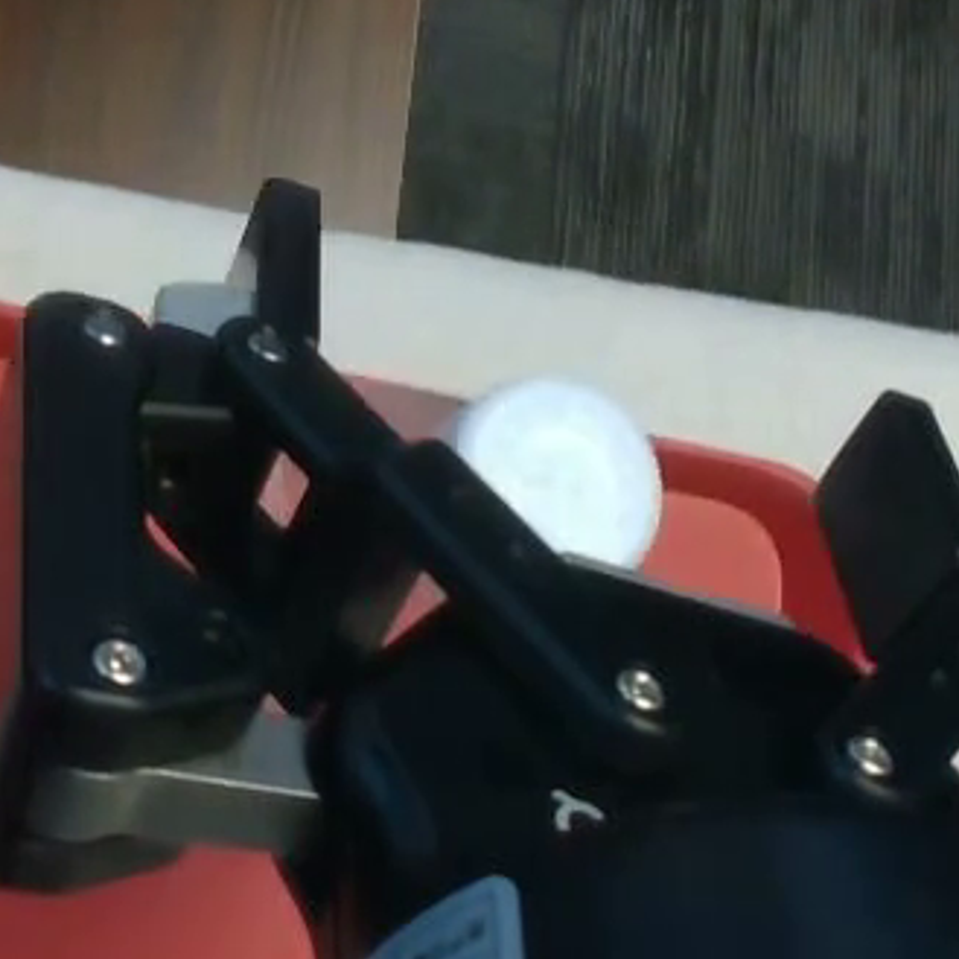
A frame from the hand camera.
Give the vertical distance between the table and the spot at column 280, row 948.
18 mm
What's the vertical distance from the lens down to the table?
469 mm
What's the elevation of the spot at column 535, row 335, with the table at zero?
16 mm
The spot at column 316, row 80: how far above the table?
0 mm
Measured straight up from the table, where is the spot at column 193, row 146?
0 mm
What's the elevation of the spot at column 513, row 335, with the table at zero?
17 mm
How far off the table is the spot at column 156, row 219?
24 mm
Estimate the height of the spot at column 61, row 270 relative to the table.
25 mm
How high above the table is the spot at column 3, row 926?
24 mm
